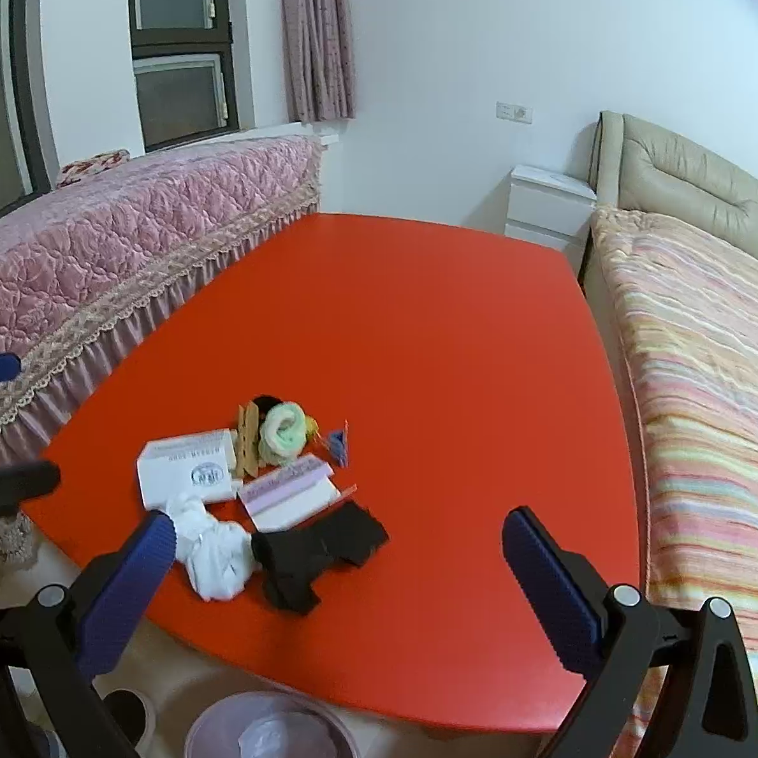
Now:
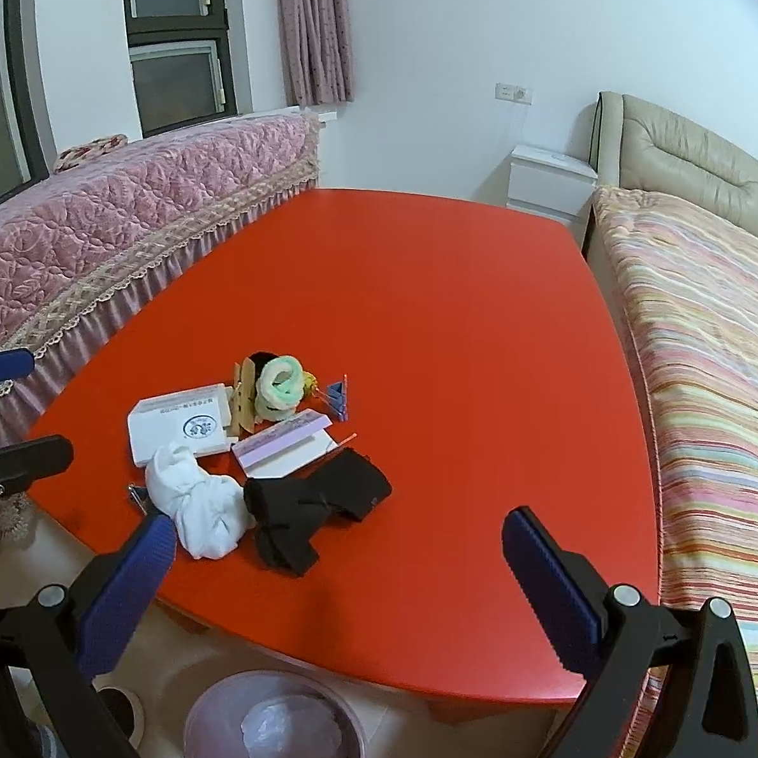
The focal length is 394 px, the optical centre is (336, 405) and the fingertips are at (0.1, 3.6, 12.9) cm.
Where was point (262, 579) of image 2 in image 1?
[267, 618]
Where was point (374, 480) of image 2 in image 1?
[373, 530]
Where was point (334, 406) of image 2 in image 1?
[335, 452]
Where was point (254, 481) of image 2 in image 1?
[262, 535]
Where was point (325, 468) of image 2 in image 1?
[327, 518]
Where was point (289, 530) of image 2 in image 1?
[293, 578]
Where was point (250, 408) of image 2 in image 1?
[253, 453]
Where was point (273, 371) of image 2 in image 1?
[277, 418]
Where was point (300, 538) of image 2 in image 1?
[303, 583]
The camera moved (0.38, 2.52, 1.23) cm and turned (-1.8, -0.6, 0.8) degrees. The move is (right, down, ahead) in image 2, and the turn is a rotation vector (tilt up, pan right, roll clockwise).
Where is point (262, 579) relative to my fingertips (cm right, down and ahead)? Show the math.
Same point in image 1: (267, 618)
Lens distortion: too large to triangulate
Estimated depth ≈ 20.5 cm
Right of the camera ≈ -4.1 cm
Down from the camera ≈ 9.8 cm
Offset = (right, down, depth) − fingertips = (-4.1, 9.8, 20.5) − (0.1, 3.6, 12.9) = (-4.2, 6.2, 7.6) cm
If I closed now, would that point be between the fingertips? no
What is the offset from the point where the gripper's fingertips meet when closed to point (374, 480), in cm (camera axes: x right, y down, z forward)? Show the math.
Same point in image 1: (373, 530)
Lens distortion: too large to triangulate
Estimated depth ≈ 21.6 cm
Right of the camera = (x − centre x) × depth / focal length = (374 − 336) × 21.6 / 394 = 2.1 cm
Down from the camera = (y − centre y) × depth / focal length = (480 − 405) × 21.6 / 394 = 4.1 cm
Offset = (right, down, depth) − fingertips = (2.1, 4.1, 21.6) − (0.1, 3.6, 12.9) = (2.0, 0.5, 8.7) cm
If I closed now, would that point be between the fingertips? no
